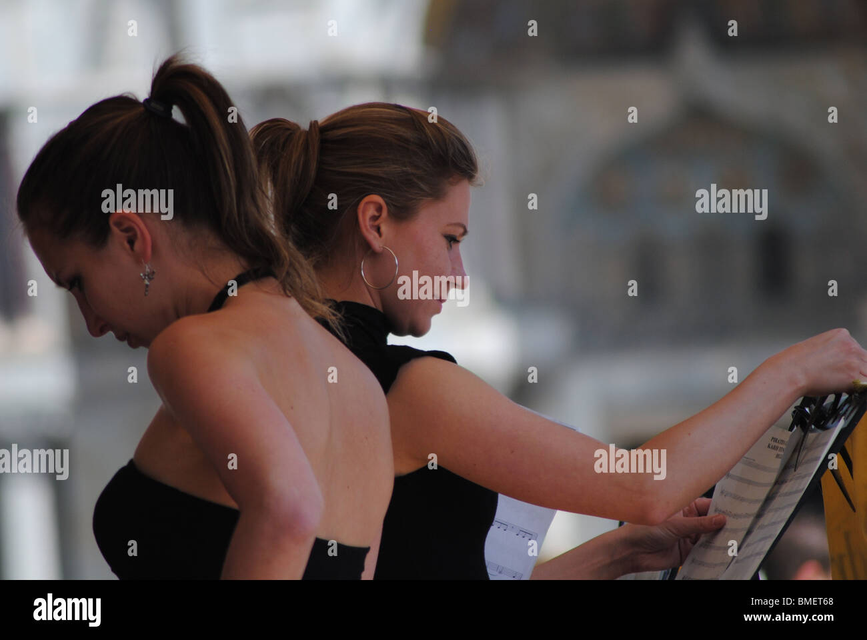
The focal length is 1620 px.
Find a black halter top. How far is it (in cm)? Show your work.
Pixel: (189, 524)
Edge pixels: (95, 508), (366, 555)
Size in pixels = √((366 - 95)² + (555 - 508)²) = 275 px
True size ≈ 23.9 cm
Distance from the camera = focal length × true size / size in pixels = 1620 × 23.9 / 275 = 140.8 cm
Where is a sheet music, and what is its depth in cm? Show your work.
Pixel: (759, 502)
Edge pixels: (701, 579), (847, 412)
Size in pixels = √((847 - 701)² + (579 - 412)²) = 222 px
True size ≈ 22.1 cm
Distance from the camera = focal length × true size / size in pixels = 1620 × 22.1 / 222 = 161.3 cm
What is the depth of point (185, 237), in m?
1.45
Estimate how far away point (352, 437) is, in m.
1.44
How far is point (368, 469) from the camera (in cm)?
145.9
